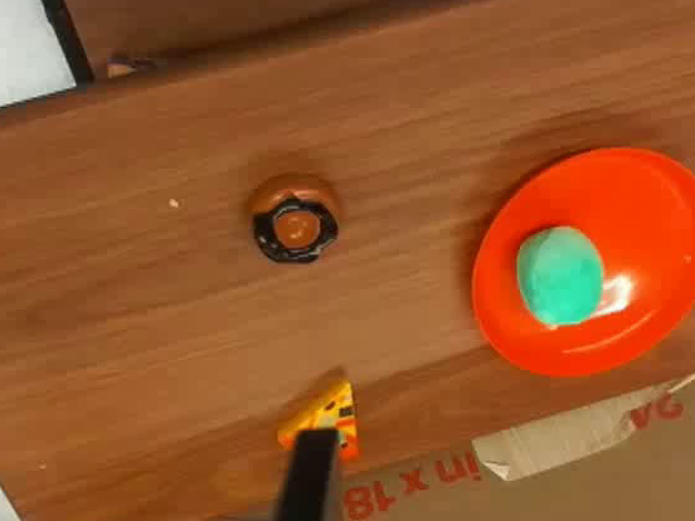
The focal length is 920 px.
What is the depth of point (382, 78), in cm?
57.0
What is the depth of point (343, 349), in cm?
67.2
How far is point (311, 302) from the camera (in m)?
0.644
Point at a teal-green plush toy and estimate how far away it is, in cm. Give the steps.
Position in the image: (560, 263)
Edge pixels: (555, 228), (567, 325)
Span in the image = sqrt((567 - 555)**2 + (325 - 228)**2) = 98 px
True span ~ 6.9 cm
Distance from the camera = focal length * true span / span in the image = 920 * 6.9 / 98 = 64.8 cm
